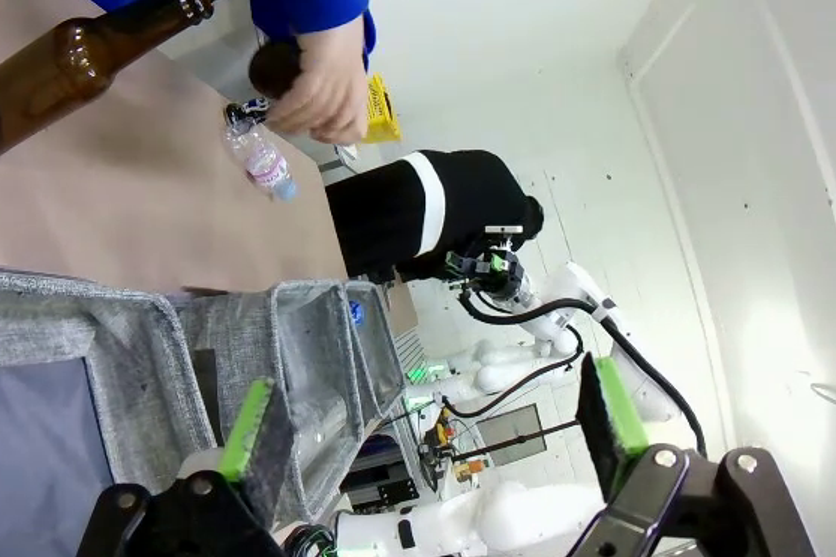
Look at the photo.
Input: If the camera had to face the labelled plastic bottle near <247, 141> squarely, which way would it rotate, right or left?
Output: left
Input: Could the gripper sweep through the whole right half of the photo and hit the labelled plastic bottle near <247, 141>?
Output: no
